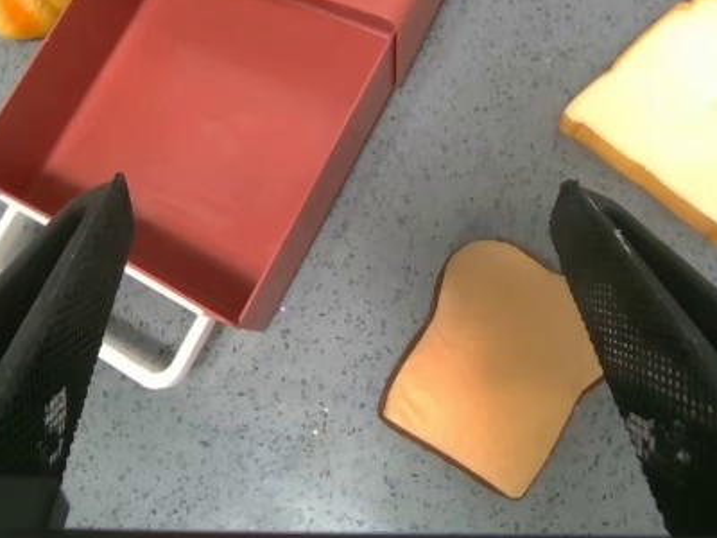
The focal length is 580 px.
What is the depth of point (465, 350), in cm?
30.5
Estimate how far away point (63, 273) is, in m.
0.10
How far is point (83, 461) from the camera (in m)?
0.34
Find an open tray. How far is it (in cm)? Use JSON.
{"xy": [190, 108], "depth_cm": 39.3}
